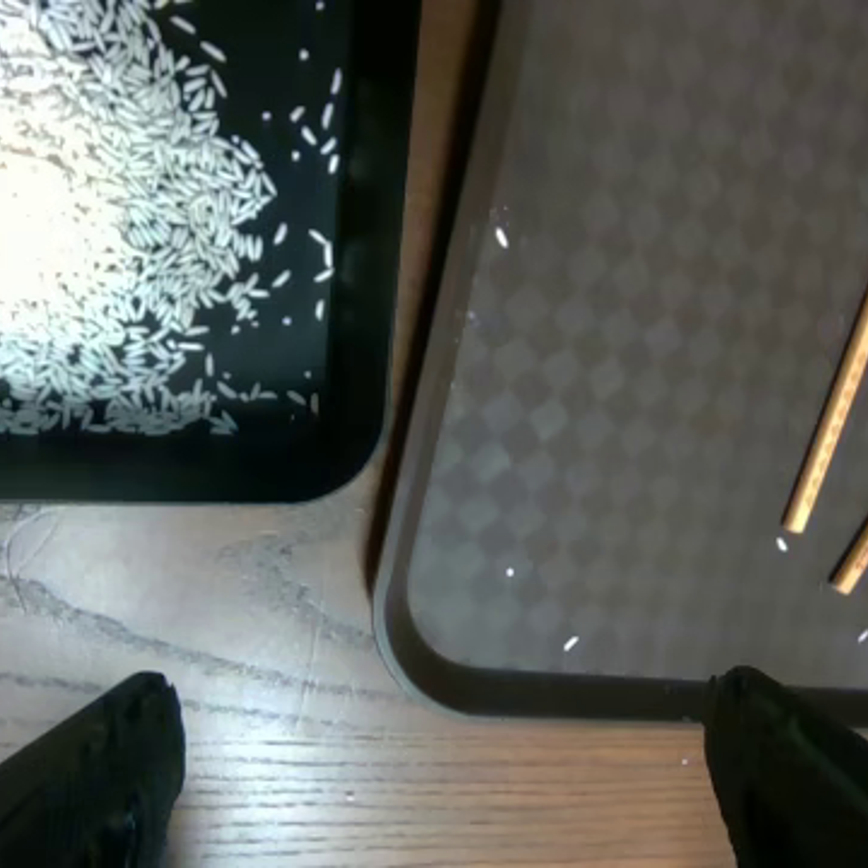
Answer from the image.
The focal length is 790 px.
Projected onto the approach axis, the distance from the fingertips to the black tray at <295, 456> comes to 0.135 metres.
Distance from the fingertips to the brown tray at <702, 128>: 0.228 metres.
The off-center distance of the black tray at <295, 456> from the gripper centerline is 0.042 metres left.
